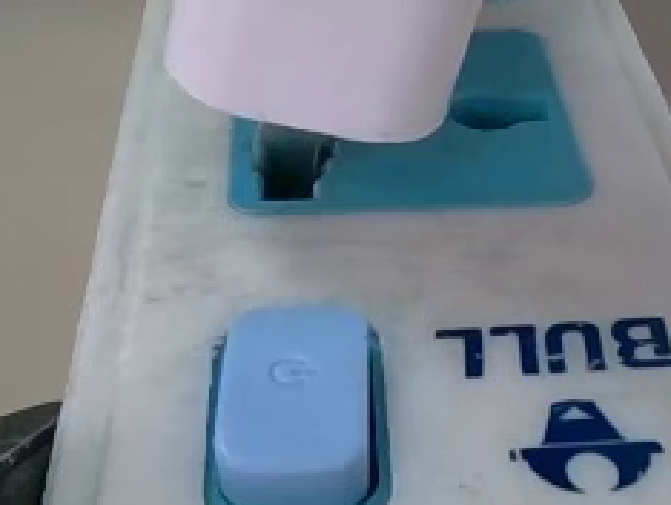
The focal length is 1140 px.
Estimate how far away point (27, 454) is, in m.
0.08
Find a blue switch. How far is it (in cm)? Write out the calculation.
Pixel: (296, 414)
Edge pixels: (216, 411), (371, 411)
Apparent size = 371 - 216 = 155 px
Real size ≈ 1.0 cm
Depth = focal length × real size / apparent size = 1140 × 1.0 / 155 = 7.4 cm
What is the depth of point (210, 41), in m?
0.09
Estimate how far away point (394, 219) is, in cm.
9.7
